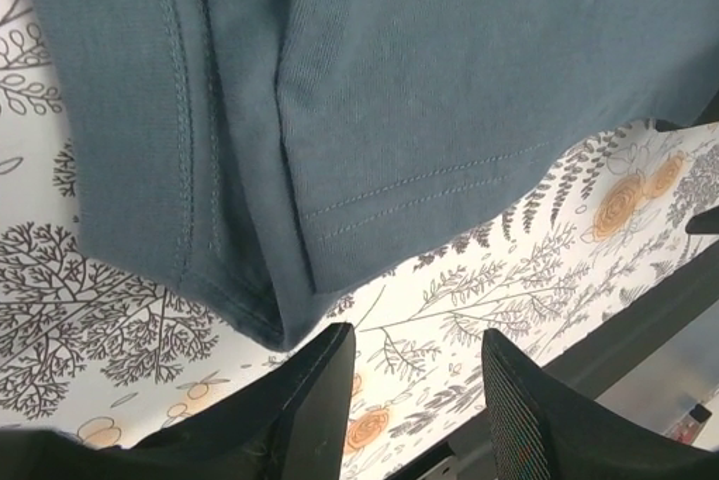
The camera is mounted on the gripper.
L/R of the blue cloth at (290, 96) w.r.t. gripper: left
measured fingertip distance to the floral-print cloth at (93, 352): 9 cm
